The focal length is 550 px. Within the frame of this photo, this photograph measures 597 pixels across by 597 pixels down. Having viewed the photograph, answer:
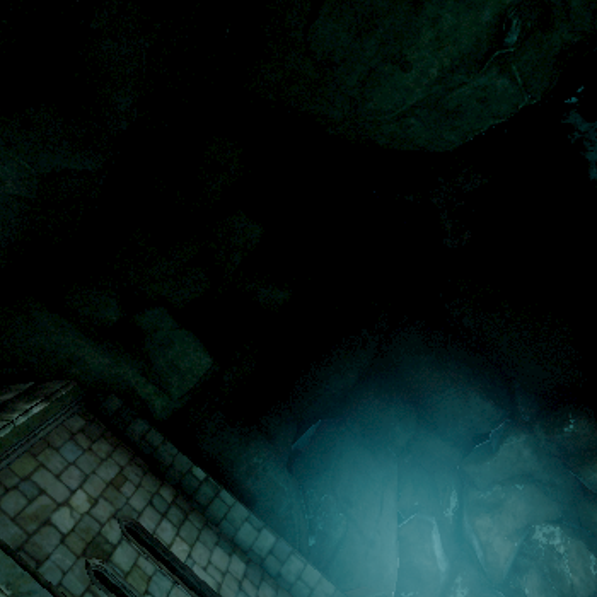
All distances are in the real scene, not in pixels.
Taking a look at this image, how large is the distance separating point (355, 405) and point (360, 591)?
707 cm

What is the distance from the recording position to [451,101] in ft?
26.7

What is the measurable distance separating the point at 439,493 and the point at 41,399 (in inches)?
515

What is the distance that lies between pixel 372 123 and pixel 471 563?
45.8 ft

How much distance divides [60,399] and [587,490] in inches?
615

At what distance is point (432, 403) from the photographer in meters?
17.7

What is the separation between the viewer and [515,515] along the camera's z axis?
16784 mm

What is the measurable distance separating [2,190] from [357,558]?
11546 millimetres

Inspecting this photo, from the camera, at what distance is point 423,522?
16962mm

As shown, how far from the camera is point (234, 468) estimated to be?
11007 mm

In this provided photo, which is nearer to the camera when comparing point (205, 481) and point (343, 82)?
point (343, 82)

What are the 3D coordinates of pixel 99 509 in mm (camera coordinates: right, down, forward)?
(-3040, 3181, 8044)

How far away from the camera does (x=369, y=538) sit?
556 inches

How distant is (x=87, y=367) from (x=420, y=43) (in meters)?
7.39

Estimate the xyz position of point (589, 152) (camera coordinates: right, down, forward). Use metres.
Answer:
(7.77, -3.99, 15.70)

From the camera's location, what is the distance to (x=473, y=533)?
1679 centimetres

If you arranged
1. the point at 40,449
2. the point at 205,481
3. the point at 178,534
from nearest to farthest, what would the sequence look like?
the point at 40,449
the point at 178,534
the point at 205,481

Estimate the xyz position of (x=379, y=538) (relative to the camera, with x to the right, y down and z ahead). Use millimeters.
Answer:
(1972, 6116, 14430)

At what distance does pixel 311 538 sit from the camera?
44.2 feet

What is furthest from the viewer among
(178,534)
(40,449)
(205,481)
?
(205,481)

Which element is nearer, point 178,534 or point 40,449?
point 40,449

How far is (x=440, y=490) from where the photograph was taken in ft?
58.7
